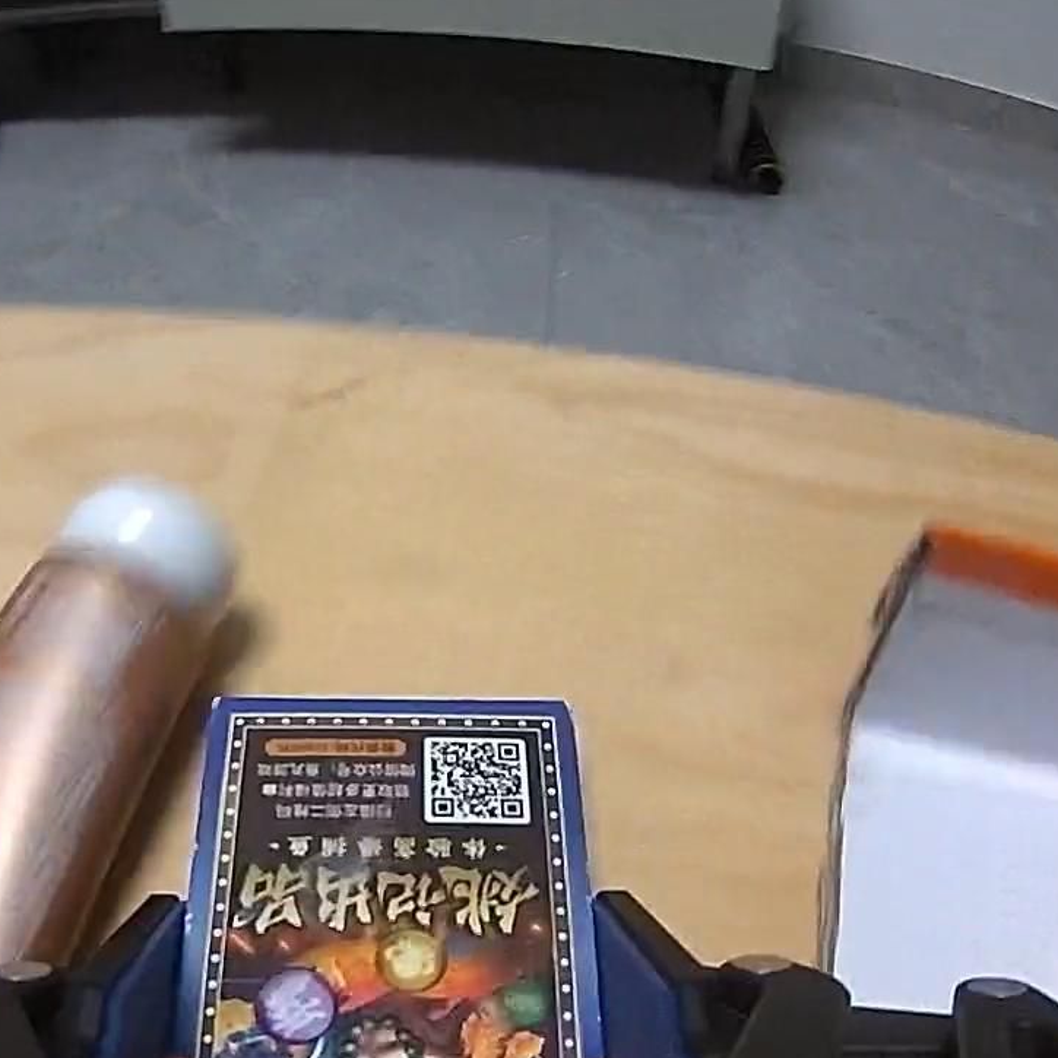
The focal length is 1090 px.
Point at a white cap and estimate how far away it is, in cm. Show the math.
Pixel: (143, 526)
Endpoints: (82, 501), (232, 572)
Span in the image = √((232 - 82)² + (572 - 501)²) = 166 px
Real span ≈ 2.8 cm
Distance = focal length × real span / span in the image = 1090 × 2.8 / 166 = 18.4 cm
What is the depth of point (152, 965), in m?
0.115
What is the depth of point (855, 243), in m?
1.038
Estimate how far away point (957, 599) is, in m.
0.157
